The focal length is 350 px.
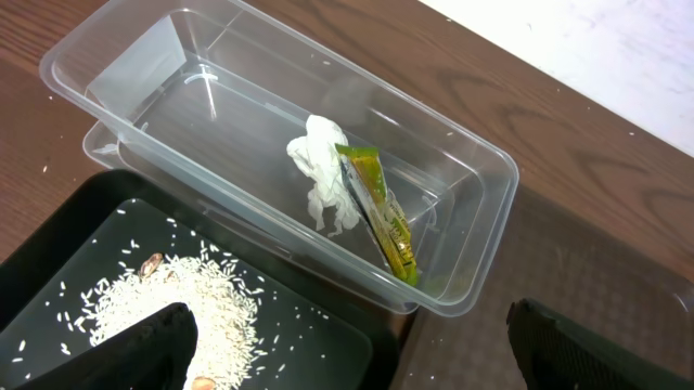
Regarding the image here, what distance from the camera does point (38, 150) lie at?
303 millimetres

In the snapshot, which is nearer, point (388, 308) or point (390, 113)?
point (390, 113)

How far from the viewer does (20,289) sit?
25.8cm

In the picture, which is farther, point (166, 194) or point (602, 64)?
point (602, 64)

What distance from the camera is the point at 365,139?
345 mm

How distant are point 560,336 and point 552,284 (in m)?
0.334

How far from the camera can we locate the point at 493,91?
1.438ft

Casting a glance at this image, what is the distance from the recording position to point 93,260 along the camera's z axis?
27.8 cm

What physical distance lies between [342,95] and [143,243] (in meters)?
0.207

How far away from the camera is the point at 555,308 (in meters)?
0.347

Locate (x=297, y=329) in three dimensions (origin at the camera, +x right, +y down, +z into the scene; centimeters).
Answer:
(-4.3, 11.1, 29.1)

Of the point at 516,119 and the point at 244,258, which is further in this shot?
the point at 516,119

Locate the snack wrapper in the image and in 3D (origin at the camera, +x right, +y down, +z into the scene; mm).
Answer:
[378, 211], at (25, 13, 296)

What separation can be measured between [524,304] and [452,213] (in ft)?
0.844

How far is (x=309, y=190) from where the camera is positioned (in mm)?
336

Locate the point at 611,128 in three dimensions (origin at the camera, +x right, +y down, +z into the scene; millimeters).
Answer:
(343, -89, 457)

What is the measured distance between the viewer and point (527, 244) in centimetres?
36.8

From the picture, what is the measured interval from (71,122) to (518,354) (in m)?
0.389

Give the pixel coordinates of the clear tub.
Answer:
[137,80]
